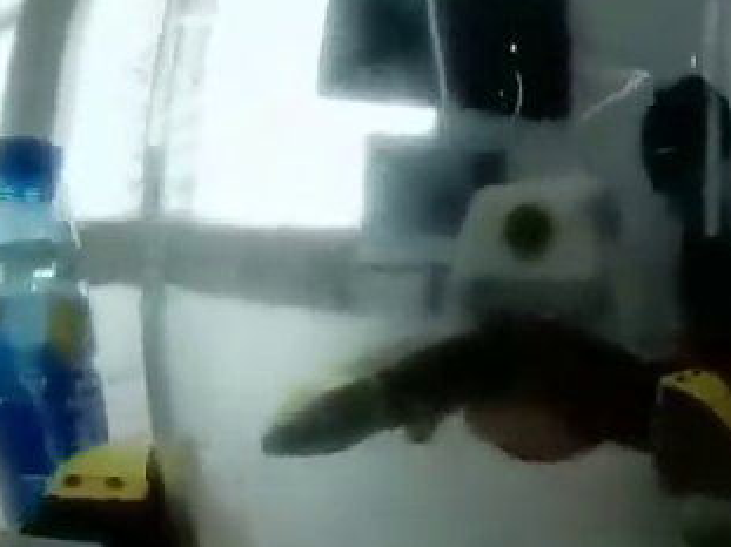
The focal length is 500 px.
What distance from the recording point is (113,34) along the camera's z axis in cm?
174.9

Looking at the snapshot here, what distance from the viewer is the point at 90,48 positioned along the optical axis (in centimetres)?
180.7

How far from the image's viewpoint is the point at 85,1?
1.819 meters

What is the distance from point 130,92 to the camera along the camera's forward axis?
1.725 metres

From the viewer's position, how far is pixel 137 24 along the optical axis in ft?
5.594
